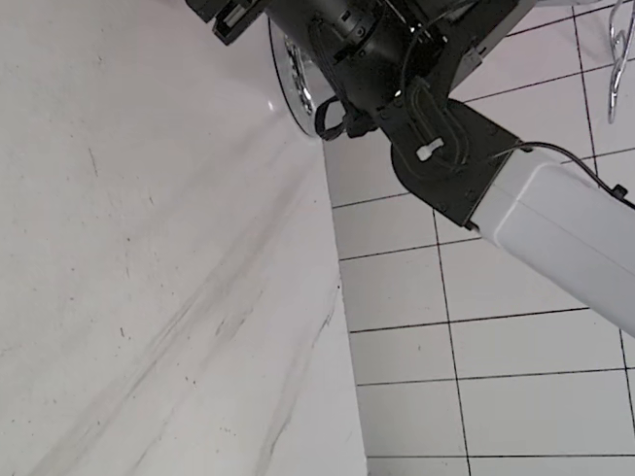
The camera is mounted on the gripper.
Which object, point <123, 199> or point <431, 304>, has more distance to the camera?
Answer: The farther one is point <431, 304>.
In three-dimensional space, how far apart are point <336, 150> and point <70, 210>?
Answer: Around 48.3 cm.
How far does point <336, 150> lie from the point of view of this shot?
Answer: Point <336, 150> sits about 77.1 cm away.
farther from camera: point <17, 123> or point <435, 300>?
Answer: point <435, 300>
